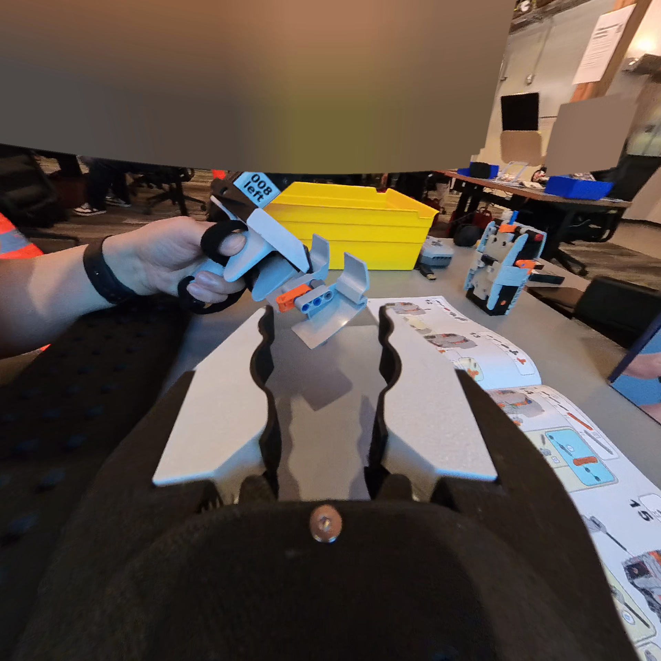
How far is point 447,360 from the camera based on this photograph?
95mm

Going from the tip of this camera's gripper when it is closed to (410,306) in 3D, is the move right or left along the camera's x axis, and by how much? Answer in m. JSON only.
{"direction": "right", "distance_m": 0.110}

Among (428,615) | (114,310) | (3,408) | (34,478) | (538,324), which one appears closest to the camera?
(428,615)

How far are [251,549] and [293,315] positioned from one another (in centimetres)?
29.7

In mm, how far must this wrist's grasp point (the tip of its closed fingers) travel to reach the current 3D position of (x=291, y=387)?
113

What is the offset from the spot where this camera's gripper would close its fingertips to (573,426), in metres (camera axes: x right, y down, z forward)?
(0.197, 0.090, 0.070)

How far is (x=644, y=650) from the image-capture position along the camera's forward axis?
0.413 ft

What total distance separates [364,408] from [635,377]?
258mm

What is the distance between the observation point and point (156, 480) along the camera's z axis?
0.199 feet

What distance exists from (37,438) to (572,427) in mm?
370

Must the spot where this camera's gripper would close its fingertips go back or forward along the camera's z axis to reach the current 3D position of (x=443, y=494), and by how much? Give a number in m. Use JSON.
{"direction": "back", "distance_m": 0.093}

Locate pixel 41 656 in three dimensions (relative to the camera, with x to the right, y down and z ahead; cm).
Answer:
(-4.1, 4.7, 4.0)

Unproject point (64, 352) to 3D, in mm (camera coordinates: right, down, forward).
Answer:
(-212, 17, 221)

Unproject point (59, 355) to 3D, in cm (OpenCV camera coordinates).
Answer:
(-21.3, 2.0, 21.8)

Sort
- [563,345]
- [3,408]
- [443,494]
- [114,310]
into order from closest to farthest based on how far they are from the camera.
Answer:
[443,494] < [3,408] < [114,310] < [563,345]

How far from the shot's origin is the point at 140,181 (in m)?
3.414

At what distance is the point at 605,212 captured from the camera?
213.9 centimetres

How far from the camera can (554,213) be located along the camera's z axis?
76.69 inches

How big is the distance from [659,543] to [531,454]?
199 mm

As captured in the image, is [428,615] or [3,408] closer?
[428,615]

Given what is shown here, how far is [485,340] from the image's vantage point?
0.985 feet

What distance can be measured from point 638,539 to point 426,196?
13.708 ft

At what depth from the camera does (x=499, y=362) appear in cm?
27.1

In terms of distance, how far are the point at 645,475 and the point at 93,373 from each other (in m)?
0.410

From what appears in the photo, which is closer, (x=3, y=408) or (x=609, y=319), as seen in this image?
(x=3, y=408)

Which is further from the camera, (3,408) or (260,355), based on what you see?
(3,408)

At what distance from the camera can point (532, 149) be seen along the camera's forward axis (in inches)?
76.12
